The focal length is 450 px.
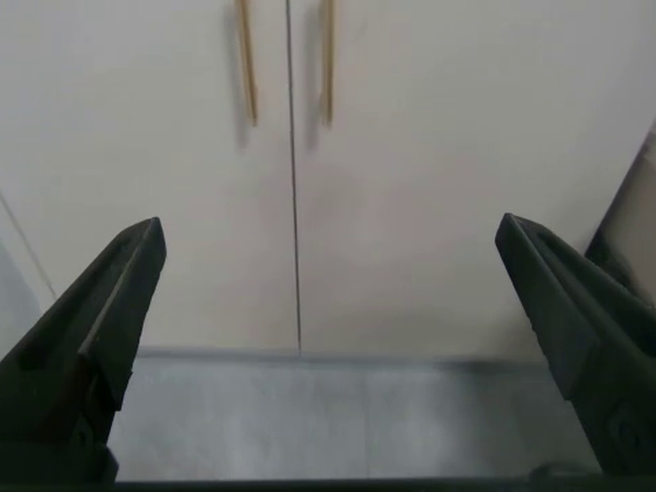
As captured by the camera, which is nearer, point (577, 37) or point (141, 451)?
point (577, 37)

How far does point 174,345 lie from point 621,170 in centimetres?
61.6

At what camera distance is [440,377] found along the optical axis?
0.780 metres

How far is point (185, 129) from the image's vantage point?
44.2 cm

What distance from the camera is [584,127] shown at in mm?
446

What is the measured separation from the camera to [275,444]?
69.4 centimetres

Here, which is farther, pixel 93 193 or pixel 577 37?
pixel 93 193

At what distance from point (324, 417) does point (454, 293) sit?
30.2 centimetres

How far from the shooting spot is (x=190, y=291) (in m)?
0.601

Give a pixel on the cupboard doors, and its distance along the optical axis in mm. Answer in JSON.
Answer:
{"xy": [412, 166], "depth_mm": 475}

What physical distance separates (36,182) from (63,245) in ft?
0.301

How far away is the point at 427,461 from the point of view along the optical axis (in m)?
0.682

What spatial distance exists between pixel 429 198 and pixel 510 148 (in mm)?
94

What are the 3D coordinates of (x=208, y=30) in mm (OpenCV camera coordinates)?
(-103, -185, 382)

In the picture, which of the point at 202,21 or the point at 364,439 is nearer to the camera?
the point at 202,21

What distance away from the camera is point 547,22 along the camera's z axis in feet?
1.256

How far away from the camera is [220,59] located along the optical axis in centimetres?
39.8

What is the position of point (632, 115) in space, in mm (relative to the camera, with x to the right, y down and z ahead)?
(283, -122, 437)
